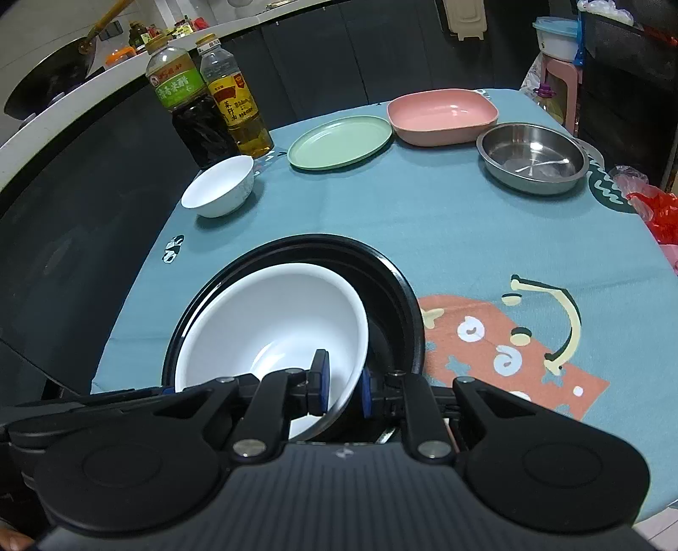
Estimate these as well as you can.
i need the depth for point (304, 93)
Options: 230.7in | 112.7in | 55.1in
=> 55.1in
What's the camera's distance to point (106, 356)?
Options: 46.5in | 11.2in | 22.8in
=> 11.2in
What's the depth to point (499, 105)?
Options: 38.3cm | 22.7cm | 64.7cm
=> 38.3cm
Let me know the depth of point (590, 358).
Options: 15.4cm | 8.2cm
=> 15.4cm
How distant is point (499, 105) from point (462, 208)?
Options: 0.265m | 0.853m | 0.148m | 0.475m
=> 0.265m
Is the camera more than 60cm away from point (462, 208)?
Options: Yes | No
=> No
